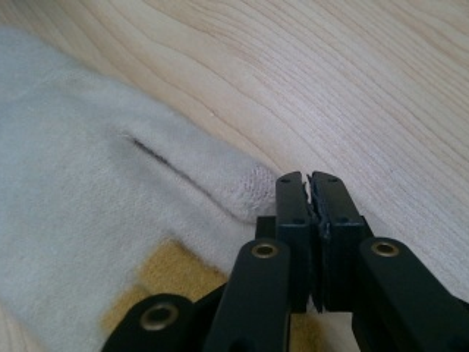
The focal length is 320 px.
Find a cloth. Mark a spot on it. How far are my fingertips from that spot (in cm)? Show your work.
Where the fingertips would meet: at (304, 194), depth ≈ 11.2 cm
Cloth: at (110, 192), depth ≈ 9.0 cm
Ahead = object depth - fingertip depth = 9.0 - 11.2 = -2.2 cm
Right of the fingertips ≈ -5.7 cm
Down from the fingertips ≈ -0.2 cm
Distance = √(ahead² + right² + down²) = √((-2.2)² + (-5.7)² + (-0.2)²) = 6.1 cm
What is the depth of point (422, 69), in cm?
14.1
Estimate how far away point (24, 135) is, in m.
0.117
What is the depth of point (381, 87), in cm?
13.9
